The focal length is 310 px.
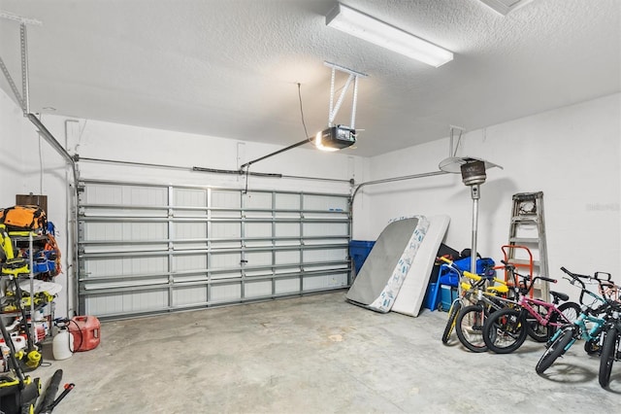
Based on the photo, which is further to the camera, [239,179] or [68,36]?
[239,179]

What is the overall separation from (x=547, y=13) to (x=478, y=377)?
2926mm

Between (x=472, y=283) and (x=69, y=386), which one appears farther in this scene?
(x=472, y=283)

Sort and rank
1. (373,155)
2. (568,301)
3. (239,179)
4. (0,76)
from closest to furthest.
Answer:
(0,76), (568,301), (239,179), (373,155)

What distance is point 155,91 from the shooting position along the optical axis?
347 cm

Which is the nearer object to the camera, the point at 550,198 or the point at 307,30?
the point at 307,30

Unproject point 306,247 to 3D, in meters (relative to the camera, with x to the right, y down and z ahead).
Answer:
(-0.09, 0.80, 6.15)

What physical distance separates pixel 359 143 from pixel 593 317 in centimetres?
409

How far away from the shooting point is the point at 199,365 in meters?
3.02

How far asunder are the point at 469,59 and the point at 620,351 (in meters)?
3.08

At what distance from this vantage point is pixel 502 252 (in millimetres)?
4609

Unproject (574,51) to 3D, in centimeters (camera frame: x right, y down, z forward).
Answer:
(224, -131, 263)

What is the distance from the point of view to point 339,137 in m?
3.03

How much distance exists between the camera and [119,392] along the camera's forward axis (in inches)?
101

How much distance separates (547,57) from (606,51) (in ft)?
1.45

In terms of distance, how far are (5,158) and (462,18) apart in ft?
15.4

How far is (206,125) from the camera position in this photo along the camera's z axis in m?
4.75

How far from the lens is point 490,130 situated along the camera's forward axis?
4773mm

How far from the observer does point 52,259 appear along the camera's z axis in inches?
143

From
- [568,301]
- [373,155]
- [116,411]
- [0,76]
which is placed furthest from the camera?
[373,155]

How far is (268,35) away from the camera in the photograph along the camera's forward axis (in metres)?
2.41

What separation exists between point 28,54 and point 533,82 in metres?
4.74

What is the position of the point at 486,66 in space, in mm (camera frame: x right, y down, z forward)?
(1630, -1298, 2883)
